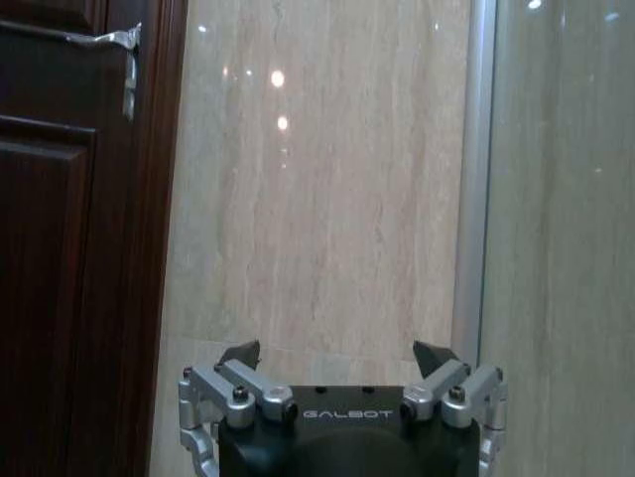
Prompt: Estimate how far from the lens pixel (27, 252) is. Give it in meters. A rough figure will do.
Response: 0.60 metres

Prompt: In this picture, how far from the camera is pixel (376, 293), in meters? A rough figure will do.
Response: 0.56 metres

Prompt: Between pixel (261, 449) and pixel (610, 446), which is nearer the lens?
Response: pixel (261, 449)

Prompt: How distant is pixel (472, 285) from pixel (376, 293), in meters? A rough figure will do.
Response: 0.16 metres

